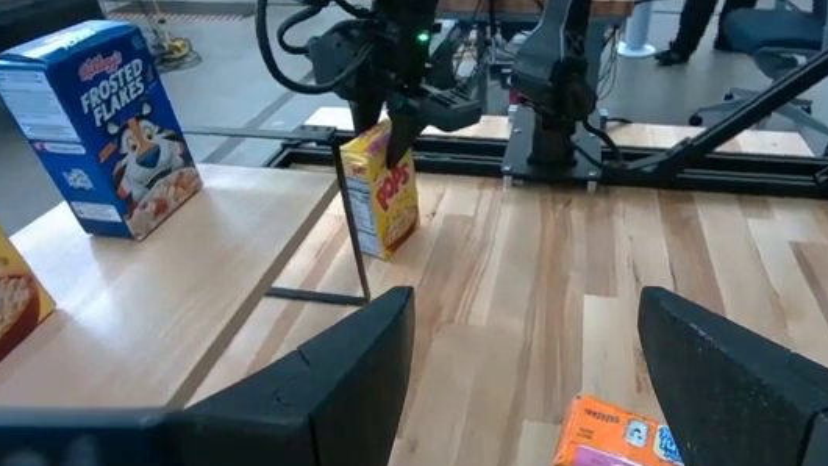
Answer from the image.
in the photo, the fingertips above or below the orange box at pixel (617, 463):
Above.
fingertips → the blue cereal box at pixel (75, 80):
32cm.
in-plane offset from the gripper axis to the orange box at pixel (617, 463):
5cm right and 13cm down.
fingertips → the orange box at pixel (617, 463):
16cm.
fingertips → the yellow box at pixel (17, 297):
30cm.
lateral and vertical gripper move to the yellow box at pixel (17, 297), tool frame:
26cm left and 7cm down.
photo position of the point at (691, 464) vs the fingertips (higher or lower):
Lower.
